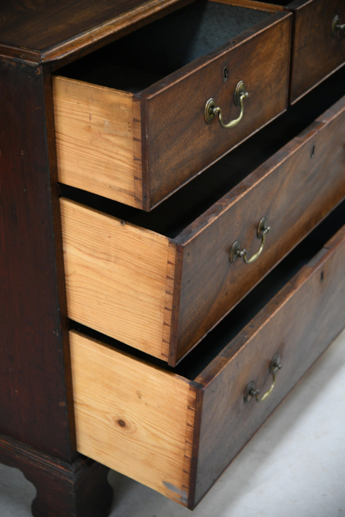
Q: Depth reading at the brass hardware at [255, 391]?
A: 5.6 ft
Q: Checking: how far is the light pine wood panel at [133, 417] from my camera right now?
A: 5.3 ft
